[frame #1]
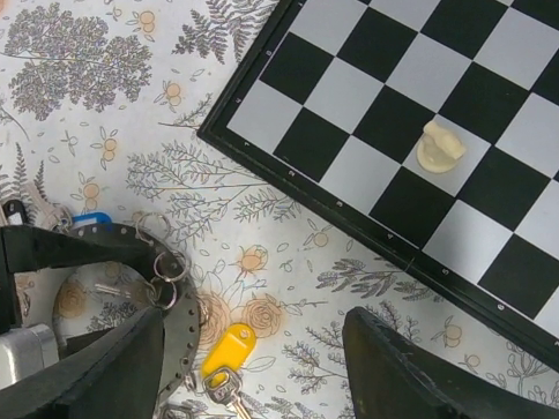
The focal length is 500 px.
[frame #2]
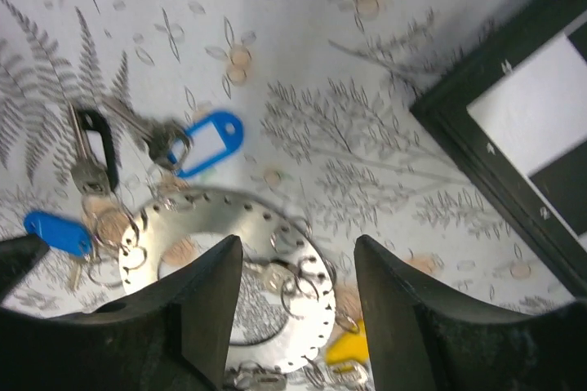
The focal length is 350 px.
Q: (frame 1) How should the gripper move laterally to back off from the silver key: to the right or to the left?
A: right
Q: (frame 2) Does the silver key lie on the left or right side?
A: left
